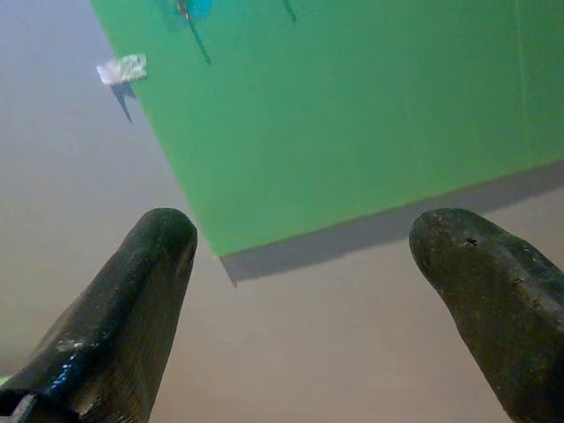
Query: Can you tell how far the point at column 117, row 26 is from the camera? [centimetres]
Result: Approx. 37.5 centimeters.
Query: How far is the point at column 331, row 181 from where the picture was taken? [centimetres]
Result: Approx. 42.4 centimeters.
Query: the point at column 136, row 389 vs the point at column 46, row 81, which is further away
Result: The point at column 46, row 81.
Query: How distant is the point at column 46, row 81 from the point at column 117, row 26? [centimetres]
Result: Approx. 11.8 centimeters.
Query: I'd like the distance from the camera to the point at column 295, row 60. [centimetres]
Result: Approx. 37.3 centimeters.
